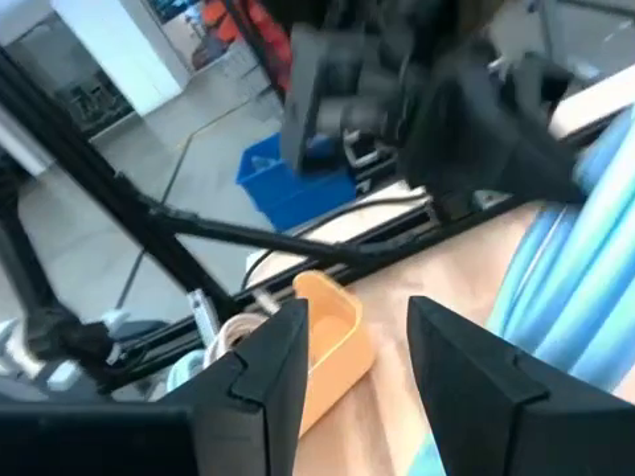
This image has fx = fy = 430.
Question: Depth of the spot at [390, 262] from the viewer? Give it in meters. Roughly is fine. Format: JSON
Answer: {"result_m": 0.60}

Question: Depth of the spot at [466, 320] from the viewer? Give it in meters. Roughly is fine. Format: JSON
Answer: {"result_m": 0.09}

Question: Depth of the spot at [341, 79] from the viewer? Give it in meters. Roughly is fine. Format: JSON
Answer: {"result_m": 0.17}

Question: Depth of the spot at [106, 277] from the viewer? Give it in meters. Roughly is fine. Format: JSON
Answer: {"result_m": 3.08}

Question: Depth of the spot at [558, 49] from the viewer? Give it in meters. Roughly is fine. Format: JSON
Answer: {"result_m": 2.27}

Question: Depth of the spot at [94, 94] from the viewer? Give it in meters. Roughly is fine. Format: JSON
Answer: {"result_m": 5.26}

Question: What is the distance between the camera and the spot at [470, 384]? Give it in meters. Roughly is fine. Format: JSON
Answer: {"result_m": 0.07}

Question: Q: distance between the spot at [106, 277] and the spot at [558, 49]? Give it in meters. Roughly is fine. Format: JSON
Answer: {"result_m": 3.21}

